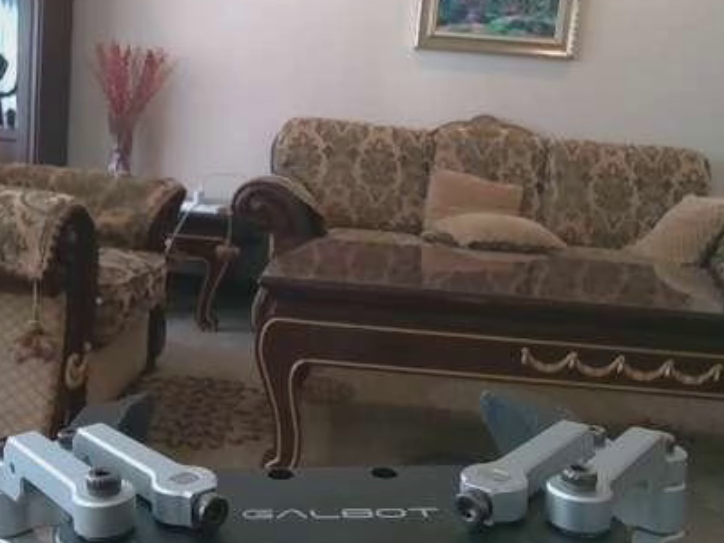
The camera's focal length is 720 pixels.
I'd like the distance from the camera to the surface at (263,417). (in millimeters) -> Estimated at 2124 mm.
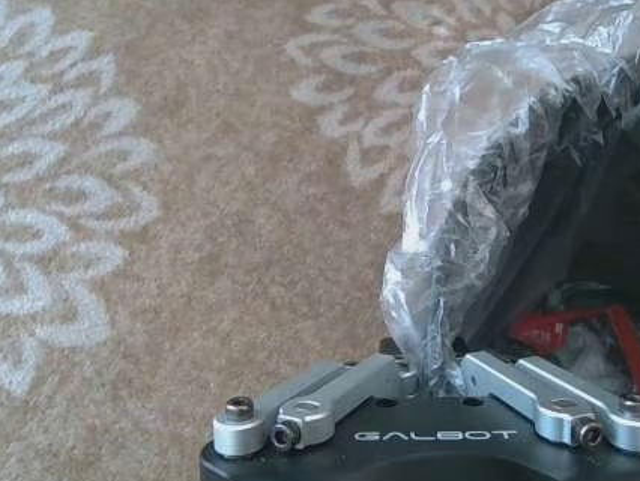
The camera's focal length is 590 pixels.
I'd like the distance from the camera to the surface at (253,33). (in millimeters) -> Estimated at 564 mm.
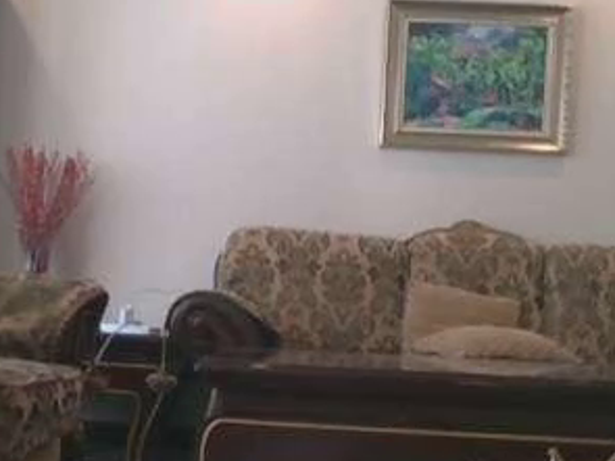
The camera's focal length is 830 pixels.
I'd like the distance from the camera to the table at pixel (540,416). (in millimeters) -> Estimated at 1448 mm.
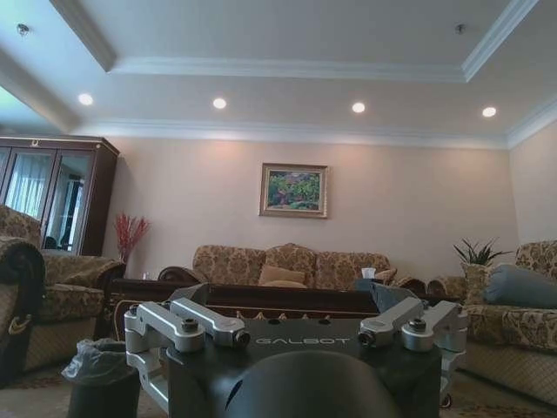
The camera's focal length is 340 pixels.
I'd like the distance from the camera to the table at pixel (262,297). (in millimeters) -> Estimated at 1676 mm.
